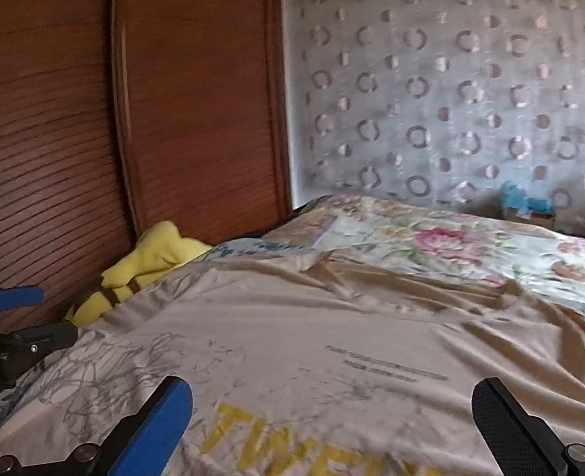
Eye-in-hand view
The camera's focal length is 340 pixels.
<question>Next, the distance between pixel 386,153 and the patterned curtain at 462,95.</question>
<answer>61.6 centimeters</answer>
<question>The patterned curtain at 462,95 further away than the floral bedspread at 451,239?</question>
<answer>yep</answer>
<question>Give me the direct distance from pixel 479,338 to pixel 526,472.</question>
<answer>25.5 centimeters</answer>
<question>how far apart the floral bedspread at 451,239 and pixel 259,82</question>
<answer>92.4 centimeters</answer>
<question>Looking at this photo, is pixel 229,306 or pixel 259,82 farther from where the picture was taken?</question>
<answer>pixel 259,82</answer>
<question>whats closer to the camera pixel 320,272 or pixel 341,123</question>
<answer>pixel 320,272</answer>
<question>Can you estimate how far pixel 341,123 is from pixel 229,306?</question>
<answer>200.2 centimeters</answer>
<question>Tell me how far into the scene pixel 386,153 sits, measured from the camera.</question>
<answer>206.6 centimeters</answer>
